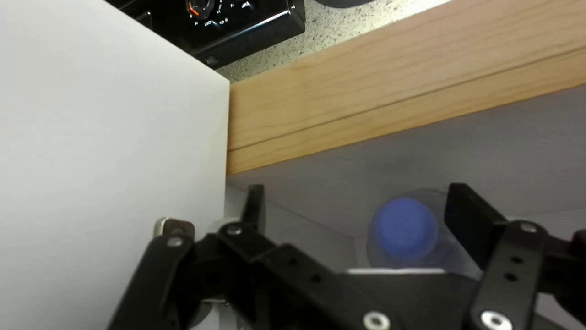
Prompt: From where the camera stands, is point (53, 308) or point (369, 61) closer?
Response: Point (53, 308).

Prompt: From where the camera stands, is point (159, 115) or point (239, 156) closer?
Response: Point (159, 115).

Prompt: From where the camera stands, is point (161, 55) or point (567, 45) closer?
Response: Point (567, 45).

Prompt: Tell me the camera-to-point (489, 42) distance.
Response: 0.160 m.

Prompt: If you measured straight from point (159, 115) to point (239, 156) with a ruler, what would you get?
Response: 0.054 m.

